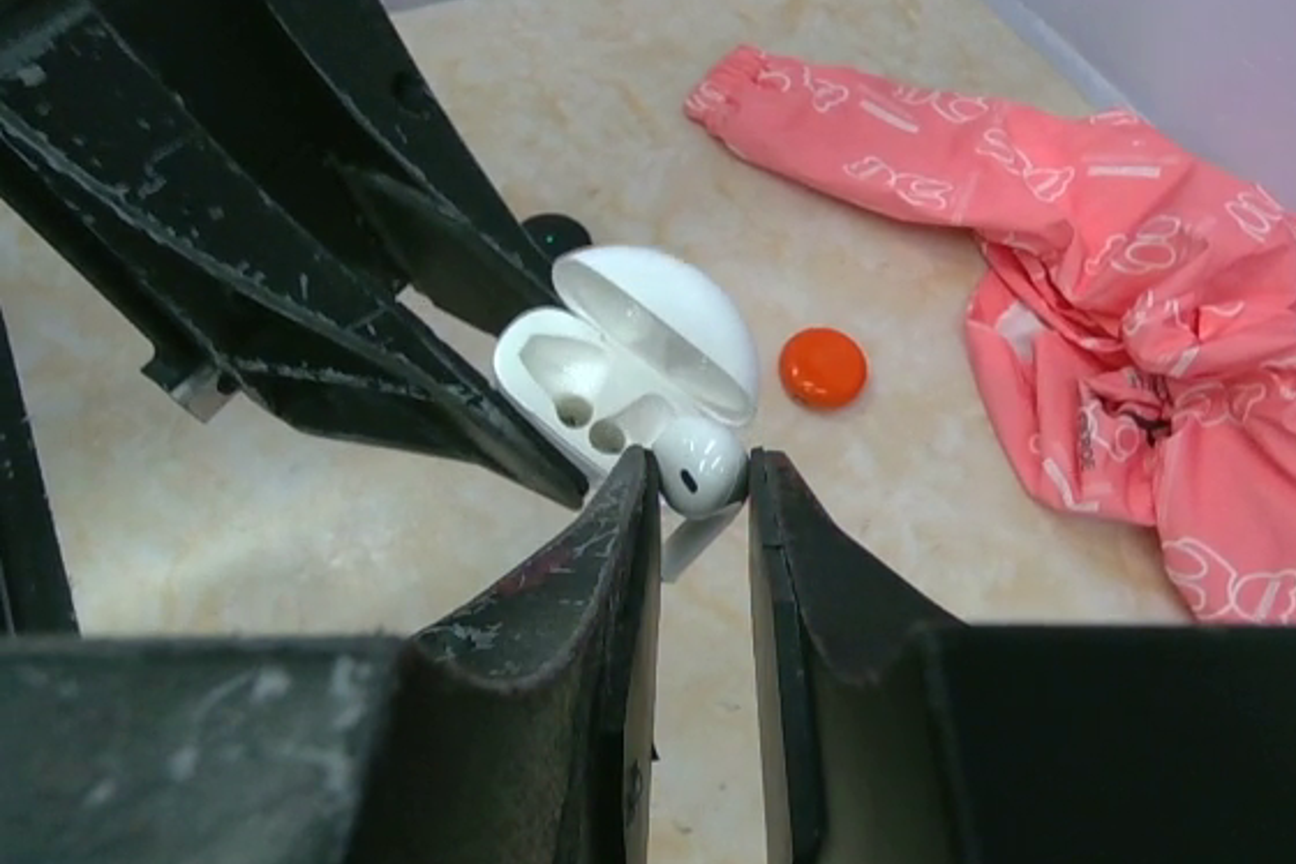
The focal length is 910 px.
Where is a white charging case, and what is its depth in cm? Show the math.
Position in the image: (650, 347)
Edges: (504, 392), (738, 312)
Size in pixels = √((738 − 504)² + (392 − 312)²) = 247 px
True size ≈ 4.6 cm
Depth = focal length × true size ÷ size in pixels = 910 × 4.6 ÷ 247 = 16.9 cm
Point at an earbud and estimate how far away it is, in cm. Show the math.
Position in the image: (701, 453)
Edges: (698, 416), (698, 516)
Size in pixels = 516 − 416 = 100 px
True size ≈ 1.5 cm
Depth = focal length × true size ÷ size in pixels = 910 × 1.5 ÷ 100 = 13.7 cm
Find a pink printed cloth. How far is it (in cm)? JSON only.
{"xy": [1209, 370], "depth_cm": 45.4}
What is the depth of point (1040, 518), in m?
0.483
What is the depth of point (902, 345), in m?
0.534
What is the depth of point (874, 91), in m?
0.619
